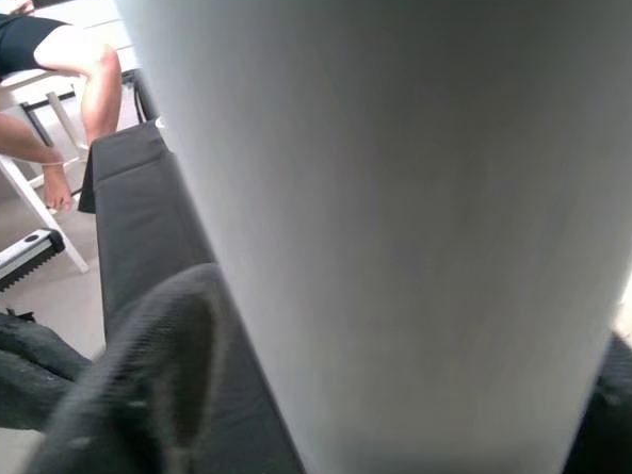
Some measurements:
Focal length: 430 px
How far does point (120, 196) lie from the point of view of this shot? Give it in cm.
about 48.1 centimetres
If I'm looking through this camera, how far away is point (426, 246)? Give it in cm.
about 4.7 centimetres
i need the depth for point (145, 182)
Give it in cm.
about 49.8 centimetres
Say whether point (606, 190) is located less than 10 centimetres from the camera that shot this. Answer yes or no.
yes
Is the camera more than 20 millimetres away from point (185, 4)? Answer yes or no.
yes
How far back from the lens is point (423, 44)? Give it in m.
about 0.039 metres
